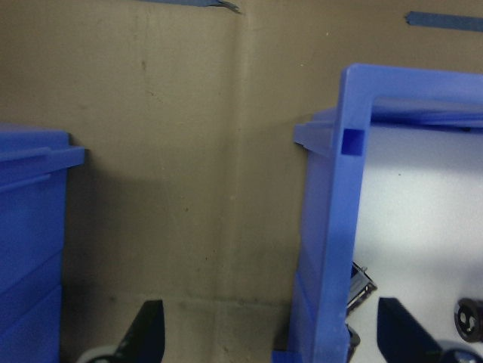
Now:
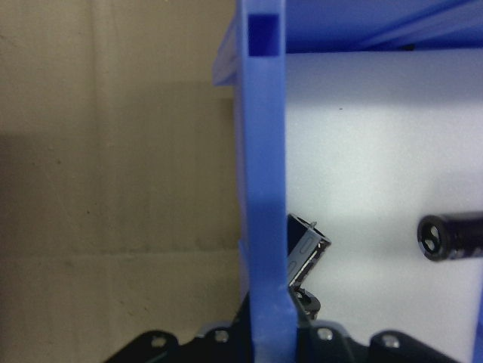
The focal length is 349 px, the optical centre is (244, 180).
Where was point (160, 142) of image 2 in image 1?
[281, 198]
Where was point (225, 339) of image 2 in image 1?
on the gripper
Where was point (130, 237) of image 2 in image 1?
[241, 286]
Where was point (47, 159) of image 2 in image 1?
[176, 206]
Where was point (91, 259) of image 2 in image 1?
[203, 303]
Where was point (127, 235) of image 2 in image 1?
[239, 284]
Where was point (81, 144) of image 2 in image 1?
[208, 195]
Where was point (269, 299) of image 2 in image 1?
moved
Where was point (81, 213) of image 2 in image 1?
[200, 259]
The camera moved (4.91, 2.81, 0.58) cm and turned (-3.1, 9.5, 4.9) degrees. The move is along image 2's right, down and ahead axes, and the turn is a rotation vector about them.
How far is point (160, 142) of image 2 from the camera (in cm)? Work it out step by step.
In image 1: (281, 198)
Lens distortion: small
With the camera's turn undone = (281, 198) rotated by (3.1, -9.5, -4.9) degrees = (224, 178)
Parallax in x = 224 − 160 = 64 px
Pixels from centre = 224 − 244 = -20 px
Depth = (focal length × move right − pixels from centre × move ahead) / parallax = (349 × 4.91 − (-20) × 0.58) / 64 = (1713.59 − (-11.6)) / 64 = 1725.19 / 64 = 27.0 cm
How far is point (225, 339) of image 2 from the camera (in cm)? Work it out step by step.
In image 1: it moves with the camera, so can't triangulate
Depth by eye ≈ 11.0 cm
